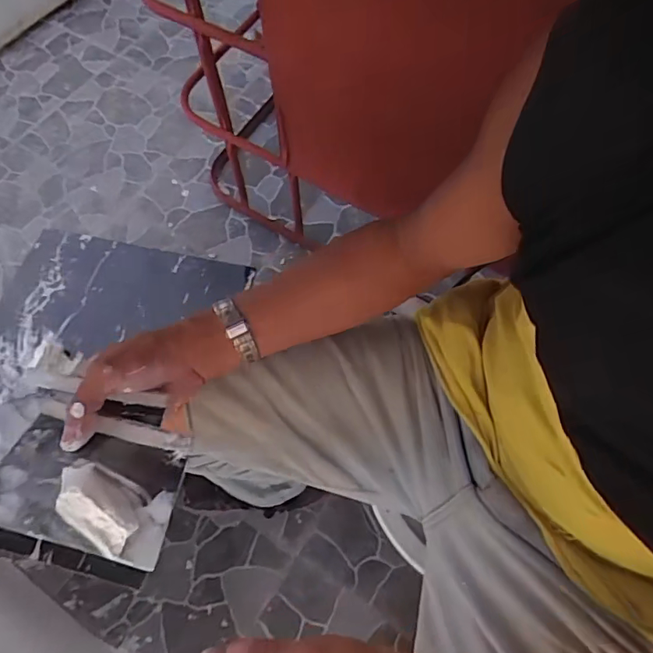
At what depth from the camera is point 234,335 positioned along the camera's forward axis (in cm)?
42.8

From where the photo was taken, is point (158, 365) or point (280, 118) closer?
point (158, 365)

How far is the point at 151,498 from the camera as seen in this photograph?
35.2cm

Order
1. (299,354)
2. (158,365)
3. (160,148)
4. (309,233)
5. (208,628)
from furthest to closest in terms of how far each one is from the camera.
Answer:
(160,148)
(309,233)
(208,628)
(299,354)
(158,365)

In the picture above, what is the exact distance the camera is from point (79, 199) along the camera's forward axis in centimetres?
114.8

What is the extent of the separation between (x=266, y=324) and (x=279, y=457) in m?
0.147

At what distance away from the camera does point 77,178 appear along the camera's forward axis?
46.05 inches

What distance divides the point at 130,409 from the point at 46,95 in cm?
126.2

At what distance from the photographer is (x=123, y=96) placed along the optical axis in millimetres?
1266

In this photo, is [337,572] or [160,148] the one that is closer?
[337,572]

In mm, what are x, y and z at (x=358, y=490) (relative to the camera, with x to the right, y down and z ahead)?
(34, 174, 508)

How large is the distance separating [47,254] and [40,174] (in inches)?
17.12

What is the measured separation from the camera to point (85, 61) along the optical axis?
52.38 inches

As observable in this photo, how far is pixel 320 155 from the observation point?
0.721 metres

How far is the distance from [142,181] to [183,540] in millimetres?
825

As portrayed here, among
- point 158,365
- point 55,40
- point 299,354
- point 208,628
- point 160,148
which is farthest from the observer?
point 55,40

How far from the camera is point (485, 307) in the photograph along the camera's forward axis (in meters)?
0.484

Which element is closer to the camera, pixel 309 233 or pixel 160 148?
pixel 309 233

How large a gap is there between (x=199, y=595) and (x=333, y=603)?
0.226 meters

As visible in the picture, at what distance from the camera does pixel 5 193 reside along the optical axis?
1.161 meters

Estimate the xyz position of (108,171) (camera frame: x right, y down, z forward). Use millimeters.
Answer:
(-540, -385, 1187)

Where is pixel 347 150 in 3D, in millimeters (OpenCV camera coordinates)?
(31, -263, 717)

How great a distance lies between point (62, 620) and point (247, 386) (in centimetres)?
60.3
